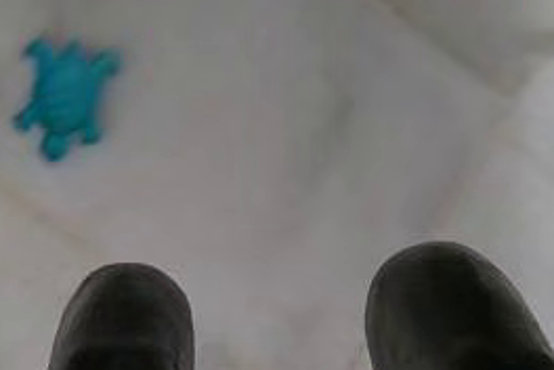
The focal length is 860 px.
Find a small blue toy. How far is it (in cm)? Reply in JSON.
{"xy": [74, 72], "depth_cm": 65.1}
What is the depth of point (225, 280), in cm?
65.8
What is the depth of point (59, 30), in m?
0.671
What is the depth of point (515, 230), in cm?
66.6
